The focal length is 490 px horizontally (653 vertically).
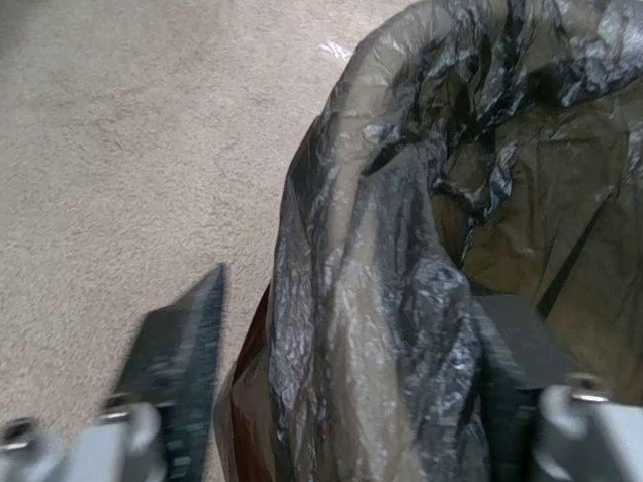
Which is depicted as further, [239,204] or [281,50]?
[281,50]

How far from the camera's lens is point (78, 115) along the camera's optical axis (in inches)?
17.76

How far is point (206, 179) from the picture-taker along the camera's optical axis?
0.47 meters

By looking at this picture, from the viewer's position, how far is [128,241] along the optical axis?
400mm

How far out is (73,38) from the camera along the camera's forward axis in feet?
1.66

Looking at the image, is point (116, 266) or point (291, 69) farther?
point (291, 69)

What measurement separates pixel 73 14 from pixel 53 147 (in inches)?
6.62

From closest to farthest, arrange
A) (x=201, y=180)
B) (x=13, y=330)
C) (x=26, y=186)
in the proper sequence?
(x=13, y=330) < (x=26, y=186) < (x=201, y=180)

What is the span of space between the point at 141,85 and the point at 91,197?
0.442 feet

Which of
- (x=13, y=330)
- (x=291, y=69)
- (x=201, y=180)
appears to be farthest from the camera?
(x=291, y=69)

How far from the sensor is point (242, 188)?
481mm

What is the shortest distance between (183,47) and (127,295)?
274mm

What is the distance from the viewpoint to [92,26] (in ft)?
1.73

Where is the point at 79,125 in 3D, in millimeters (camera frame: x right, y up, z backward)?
(-225, 80, -445)

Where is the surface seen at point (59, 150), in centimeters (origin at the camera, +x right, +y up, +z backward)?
(-23.1, 6.0, -42.1)

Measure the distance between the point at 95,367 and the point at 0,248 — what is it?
0.345 ft

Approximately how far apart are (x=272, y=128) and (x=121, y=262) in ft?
0.71

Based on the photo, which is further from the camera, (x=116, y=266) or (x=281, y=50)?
(x=281, y=50)

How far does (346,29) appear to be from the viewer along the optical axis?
71.4 centimetres

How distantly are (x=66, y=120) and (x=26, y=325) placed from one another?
0.561 feet

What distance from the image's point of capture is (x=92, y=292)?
0.36m

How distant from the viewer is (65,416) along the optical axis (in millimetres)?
313

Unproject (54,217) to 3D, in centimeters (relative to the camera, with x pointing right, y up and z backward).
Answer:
(-21.6, 1.4, -38.4)
